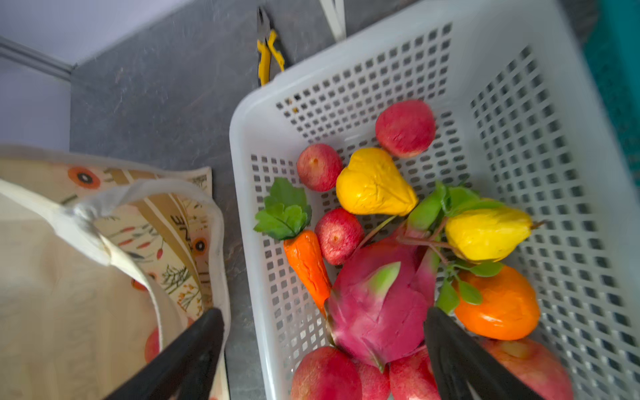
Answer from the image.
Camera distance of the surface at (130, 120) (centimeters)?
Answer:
approx. 47.0 cm
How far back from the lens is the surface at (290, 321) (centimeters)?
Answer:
approx. 22.3 cm
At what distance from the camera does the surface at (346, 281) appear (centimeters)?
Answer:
approx. 20.0 cm
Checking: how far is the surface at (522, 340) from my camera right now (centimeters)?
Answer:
approx. 19.1 cm
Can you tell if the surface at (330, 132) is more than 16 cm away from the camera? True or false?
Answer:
true
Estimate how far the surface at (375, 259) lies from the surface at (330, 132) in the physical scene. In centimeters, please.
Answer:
approx. 15.3 cm
